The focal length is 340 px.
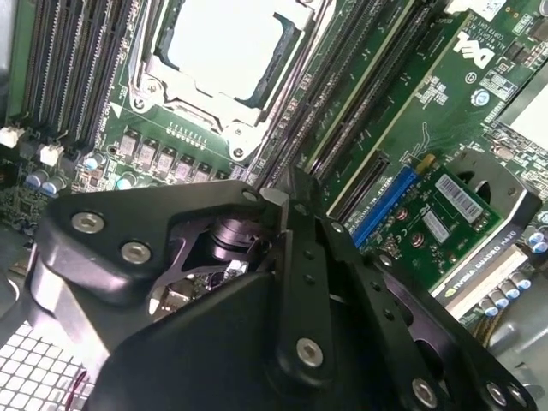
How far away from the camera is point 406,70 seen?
15.0 cm

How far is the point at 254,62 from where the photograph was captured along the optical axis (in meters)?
0.155

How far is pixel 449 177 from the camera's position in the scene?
152 millimetres

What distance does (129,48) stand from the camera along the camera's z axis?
159 mm

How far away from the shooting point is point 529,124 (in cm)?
16.2

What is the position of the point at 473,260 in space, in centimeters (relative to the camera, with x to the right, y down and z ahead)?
(7.6, 2.2, 12.8)

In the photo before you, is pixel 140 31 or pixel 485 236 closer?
pixel 485 236

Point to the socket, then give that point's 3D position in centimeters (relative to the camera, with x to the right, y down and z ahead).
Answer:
(223, 50), at (-2.2, -6.9, 15.3)

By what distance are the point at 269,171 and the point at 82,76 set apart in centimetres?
10.4

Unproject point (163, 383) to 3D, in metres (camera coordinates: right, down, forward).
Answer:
(-0.017, 0.029, 0.054)

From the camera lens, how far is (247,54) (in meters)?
0.153

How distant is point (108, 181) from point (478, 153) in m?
0.191

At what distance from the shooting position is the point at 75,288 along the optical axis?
6.8 centimetres

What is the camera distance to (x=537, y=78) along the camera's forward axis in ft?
0.515

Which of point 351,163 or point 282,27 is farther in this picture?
point 351,163

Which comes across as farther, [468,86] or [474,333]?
[474,333]

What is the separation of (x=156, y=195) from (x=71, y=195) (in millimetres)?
21

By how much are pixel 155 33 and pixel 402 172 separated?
0.141 metres
